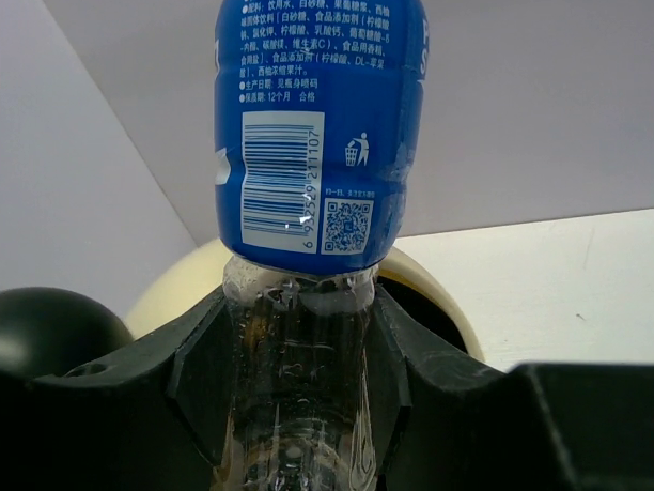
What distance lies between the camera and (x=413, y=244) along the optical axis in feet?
2.091

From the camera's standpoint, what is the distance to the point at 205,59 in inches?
19.68

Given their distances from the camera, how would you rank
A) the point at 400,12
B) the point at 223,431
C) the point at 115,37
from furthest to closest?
the point at 115,37 > the point at 223,431 > the point at 400,12

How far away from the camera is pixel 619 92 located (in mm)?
476

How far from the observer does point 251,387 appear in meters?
0.118

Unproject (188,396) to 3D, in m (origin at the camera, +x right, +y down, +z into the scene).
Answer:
(-0.029, 0.032, 0.087)

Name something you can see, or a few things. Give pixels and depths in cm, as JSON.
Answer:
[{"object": "bottle", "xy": [310, 147], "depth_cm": 9.9}]

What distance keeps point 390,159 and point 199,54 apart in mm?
474

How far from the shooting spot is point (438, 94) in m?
0.500

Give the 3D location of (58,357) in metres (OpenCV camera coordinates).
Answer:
(-0.087, 0.036, 0.133)

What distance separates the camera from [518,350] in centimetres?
47.6

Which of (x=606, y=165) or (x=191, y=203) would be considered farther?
(x=191, y=203)

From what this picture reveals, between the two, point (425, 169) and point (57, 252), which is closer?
point (57, 252)

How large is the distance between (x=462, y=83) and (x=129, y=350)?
0.495 meters

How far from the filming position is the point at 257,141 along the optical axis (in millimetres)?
102

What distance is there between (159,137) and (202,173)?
0.251 ft

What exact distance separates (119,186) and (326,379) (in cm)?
54.4

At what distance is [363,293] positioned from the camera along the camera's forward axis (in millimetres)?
117
